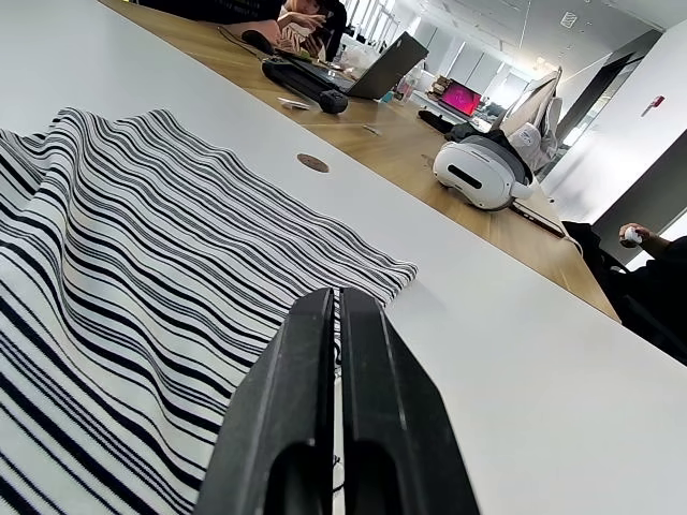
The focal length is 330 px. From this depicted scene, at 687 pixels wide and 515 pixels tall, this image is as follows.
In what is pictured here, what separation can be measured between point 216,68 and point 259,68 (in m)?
0.203

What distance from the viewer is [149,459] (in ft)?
0.401

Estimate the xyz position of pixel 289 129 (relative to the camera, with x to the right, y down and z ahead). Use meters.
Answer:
(-0.084, -0.235, 0.524)

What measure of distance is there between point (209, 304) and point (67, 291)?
6.6 cm

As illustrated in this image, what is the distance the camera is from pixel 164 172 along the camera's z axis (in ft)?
0.928

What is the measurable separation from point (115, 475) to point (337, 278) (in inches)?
7.41

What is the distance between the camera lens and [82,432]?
0.389 ft

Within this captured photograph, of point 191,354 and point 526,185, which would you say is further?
point 526,185

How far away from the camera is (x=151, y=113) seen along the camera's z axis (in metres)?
0.332

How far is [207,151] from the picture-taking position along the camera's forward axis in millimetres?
340

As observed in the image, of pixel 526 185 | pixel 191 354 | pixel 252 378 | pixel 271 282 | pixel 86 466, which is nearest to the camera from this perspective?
pixel 252 378

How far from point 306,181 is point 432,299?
21.1cm

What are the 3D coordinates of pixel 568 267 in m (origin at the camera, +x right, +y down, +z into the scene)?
(0.421, -0.014, 0.606)

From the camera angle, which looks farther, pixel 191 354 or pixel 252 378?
pixel 191 354

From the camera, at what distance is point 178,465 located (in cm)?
12.5

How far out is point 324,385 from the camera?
0.063 m

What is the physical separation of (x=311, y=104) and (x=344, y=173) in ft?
1.169

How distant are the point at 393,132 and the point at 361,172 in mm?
475

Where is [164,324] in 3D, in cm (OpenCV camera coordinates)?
(-9.2, 2.6, 17.1)

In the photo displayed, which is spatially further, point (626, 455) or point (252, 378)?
point (626, 455)

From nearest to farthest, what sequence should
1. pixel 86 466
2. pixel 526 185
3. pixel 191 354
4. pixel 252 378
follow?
1. pixel 252 378
2. pixel 86 466
3. pixel 191 354
4. pixel 526 185

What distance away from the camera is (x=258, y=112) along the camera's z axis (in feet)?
1.726

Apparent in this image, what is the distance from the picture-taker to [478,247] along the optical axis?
0.478 m
